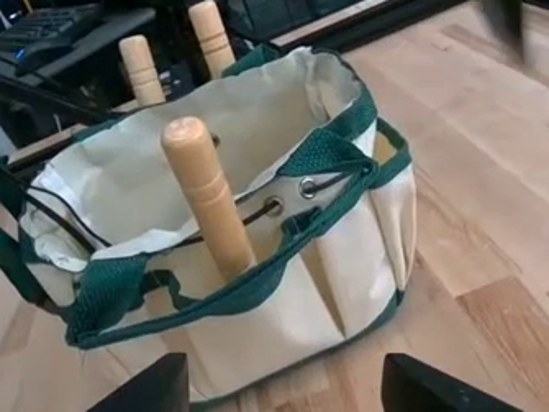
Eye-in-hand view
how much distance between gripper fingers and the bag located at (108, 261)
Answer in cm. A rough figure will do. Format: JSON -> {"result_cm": 14}
